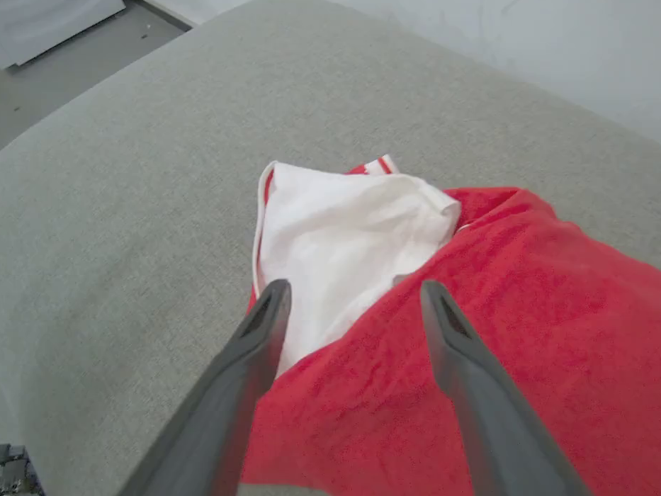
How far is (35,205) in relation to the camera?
0.293 meters

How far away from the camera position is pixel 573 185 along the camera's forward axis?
0.231 meters

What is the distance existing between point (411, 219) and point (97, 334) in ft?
0.682

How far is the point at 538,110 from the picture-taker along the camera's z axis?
282 mm

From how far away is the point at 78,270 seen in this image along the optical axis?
251 millimetres

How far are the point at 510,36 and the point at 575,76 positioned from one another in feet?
0.310

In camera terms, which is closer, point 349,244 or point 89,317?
point 349,244

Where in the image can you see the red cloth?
(543, 331)

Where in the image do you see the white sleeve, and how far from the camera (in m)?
(344, 239), 0.208 m

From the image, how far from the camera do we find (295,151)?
0.895ft

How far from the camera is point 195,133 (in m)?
0.297

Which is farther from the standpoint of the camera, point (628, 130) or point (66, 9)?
point (66, 9)

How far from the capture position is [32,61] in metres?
1.311

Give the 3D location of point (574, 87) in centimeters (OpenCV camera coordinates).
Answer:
(29.7, -19.6, 39.9)

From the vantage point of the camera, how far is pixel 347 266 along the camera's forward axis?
0.200 m

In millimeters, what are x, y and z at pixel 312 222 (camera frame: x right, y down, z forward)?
(-11, -15, 212)

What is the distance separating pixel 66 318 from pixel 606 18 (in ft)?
1.795

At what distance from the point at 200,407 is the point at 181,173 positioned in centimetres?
23.9

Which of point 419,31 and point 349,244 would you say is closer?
point 349,244
